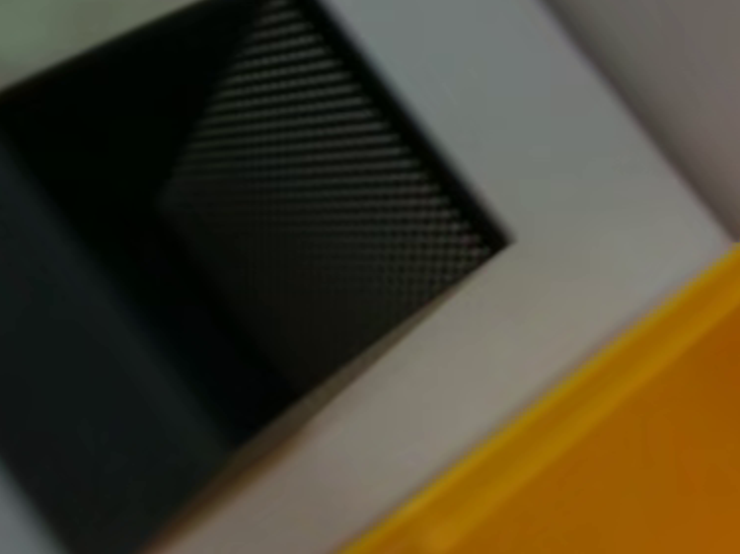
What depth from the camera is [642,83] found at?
1.367ft

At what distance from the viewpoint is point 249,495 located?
297mm

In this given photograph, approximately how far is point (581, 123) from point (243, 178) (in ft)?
0.544

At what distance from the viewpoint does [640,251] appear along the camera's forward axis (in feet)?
1.275

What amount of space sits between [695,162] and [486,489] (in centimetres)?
24.9

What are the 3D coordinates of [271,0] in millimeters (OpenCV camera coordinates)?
(-19, -55, 236)

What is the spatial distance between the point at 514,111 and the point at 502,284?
0.218 ft

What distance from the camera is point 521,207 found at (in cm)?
37.6

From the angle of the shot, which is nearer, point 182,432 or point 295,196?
point 182,432

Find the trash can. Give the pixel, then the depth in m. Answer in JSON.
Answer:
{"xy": [717, 551], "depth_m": 0.350}

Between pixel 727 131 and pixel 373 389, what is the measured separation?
16.9 cm

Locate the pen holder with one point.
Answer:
[186, 355]

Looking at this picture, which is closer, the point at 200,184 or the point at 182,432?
the point at 182,432

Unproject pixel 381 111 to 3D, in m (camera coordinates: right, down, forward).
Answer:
(0.002, -0.033, 0.235)

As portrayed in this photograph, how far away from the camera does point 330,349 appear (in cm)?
29.1

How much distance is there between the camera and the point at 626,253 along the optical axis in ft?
1.265

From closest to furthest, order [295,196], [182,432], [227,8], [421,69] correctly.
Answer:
[182,432], [227,8], [295,196], [421,69]

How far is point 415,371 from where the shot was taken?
1.092 feet

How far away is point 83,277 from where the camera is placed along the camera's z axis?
0.641 ft
